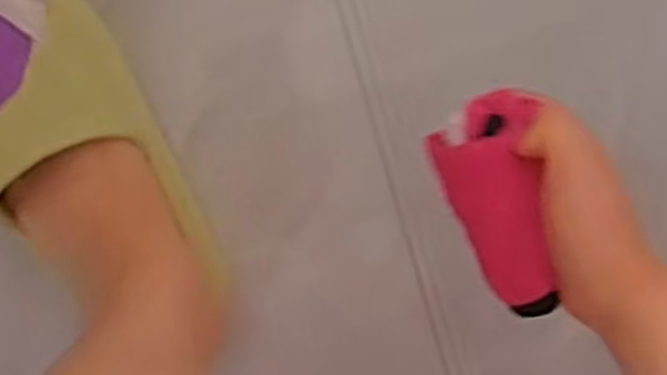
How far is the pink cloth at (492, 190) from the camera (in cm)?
45.0
